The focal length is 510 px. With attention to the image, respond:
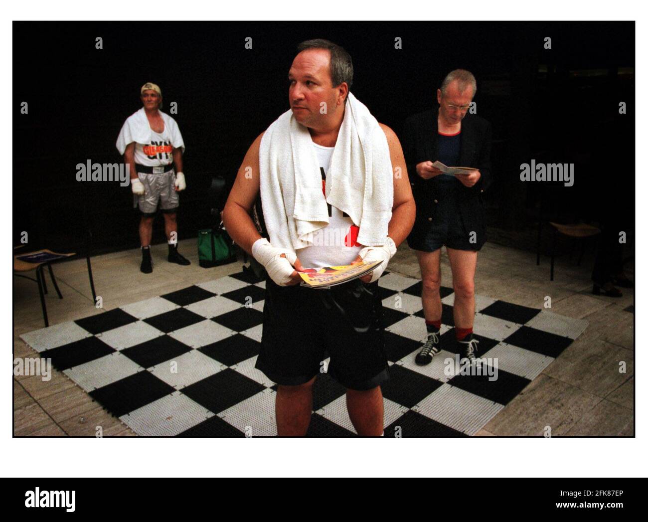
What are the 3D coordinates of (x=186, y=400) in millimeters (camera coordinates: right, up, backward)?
(-658, -664, -2441)

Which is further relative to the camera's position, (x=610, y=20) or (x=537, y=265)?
(x=537, y=265)

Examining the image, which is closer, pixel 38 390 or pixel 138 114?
pixel 38 390

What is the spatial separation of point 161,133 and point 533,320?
319 cm

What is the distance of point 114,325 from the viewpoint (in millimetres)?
3264

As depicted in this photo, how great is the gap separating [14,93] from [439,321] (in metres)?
3.82

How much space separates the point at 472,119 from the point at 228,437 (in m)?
1.82

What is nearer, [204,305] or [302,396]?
[302,396]

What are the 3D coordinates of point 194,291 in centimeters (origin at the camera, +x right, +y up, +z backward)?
(-97, -23, -383)

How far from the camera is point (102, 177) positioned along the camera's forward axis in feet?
15.5

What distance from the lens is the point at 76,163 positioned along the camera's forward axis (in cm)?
451

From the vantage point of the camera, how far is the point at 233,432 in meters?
2.20

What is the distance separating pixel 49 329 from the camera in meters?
3.22

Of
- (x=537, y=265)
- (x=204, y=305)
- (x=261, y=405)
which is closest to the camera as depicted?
(x=261, y=405)

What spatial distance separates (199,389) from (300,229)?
1.37 m

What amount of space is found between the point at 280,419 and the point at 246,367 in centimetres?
100

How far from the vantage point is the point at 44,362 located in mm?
2811

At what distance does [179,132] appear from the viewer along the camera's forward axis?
440 centimetres

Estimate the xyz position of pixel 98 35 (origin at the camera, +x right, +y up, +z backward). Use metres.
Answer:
(-1.94, 1.95, -4.41)

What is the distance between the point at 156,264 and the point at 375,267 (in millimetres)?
3403

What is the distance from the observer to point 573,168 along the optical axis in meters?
5.09

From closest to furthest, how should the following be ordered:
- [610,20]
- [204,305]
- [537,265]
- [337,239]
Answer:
[337,239]
[610,20]
[204,305]
[537,265]

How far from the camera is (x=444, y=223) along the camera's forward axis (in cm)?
245
